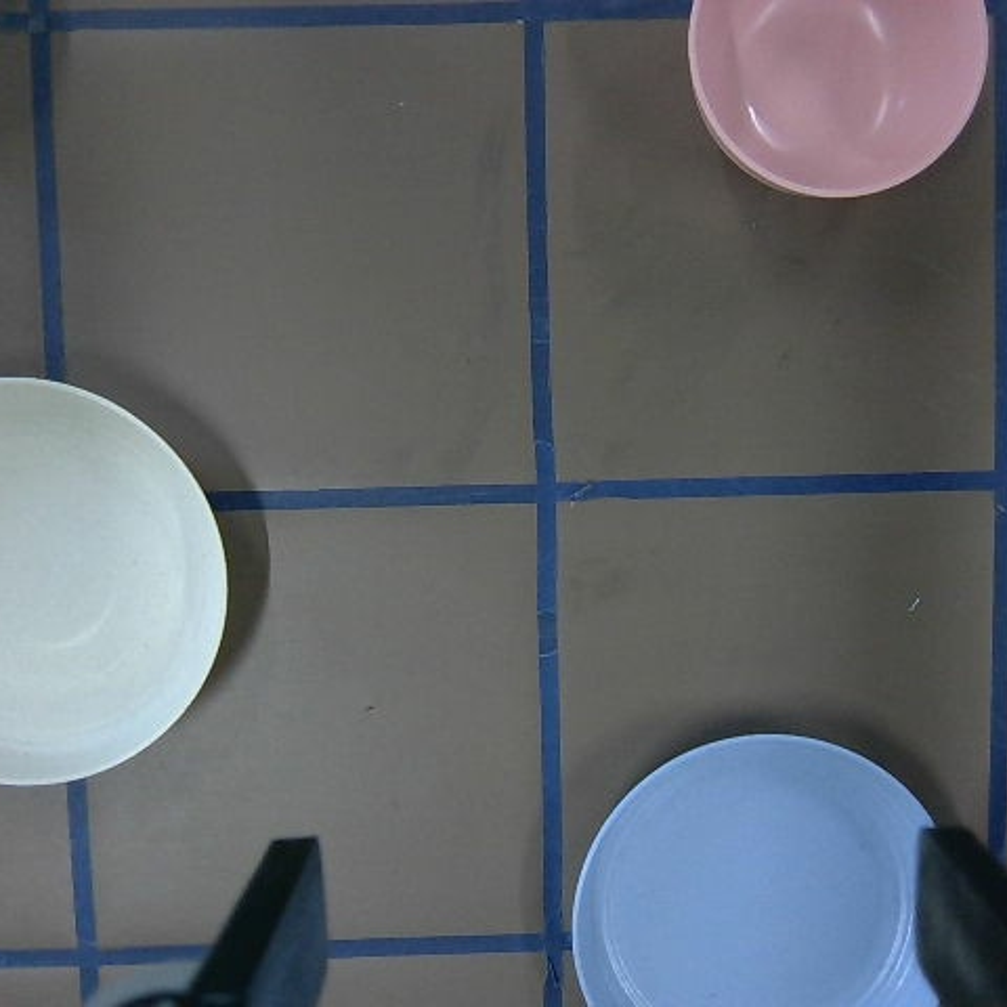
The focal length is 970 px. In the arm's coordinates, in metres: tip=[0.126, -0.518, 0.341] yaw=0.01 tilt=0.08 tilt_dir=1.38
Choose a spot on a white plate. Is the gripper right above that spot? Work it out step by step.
White plate: pixel (34, 582)
Where the gripper would land: (557, 607)
Gap right in the image ≈ -0.266 m
Gap up in the image ≈ 0.020 m
Image right, in the arm's axes = (cos(yaw), sin(yaw)) = (cos(0.01), sin(0.01)) = (1.000, 0.010)
Image up, in the arm's axes = (-sin(yaw), cos(yaw)) = (-0.010, 1.000)
Move = gap right × image right + gap up × image up = -0.266 × (1.000, 0.010) + 0.020 × (-0.010, 1.000) = (-0.266, 0.017) m
Target = tip + move = (0.126, -0.518) + (-0.266, 0.017) = (-0.140, -0.501) m
Distance to move = √((-0.266)² + 0.017²) = 0.267 m
Lined up (within 0.02 m)? 0.267 ≥ 0.02, so no
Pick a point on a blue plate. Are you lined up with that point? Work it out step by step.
Blue plate: pixel (758, 882)
Where the gripper would land: (557, 607)
Gap right in the image ≈ 0.105 m
Gap up in the image ≈ -0.150 m
Image right, in the arm's axes = (cos(yaw), sin(yaw)) = (cos(0.01), sin(0.01)) = (1.000, 0.010)
Image up, in the arm's axes = (-sin(yaw), cos(yaw)) = (-0.010, 1.000)
Move = gap right × image right + gap up × image up = 0.105 × (1.000, 0.010) + (-0.150) × (-0.010, 1.000) = (0.106, -0.149) m
Target = tip + move = (0.126, -0.518) + (0.106, -0.149) = (0.232, -0.667) m
Distance to move = √(0.106² + (-0.149)²) = 0.183 m
Lined up (within 0.02 m)? 0.183 ≥ 0.02, so no
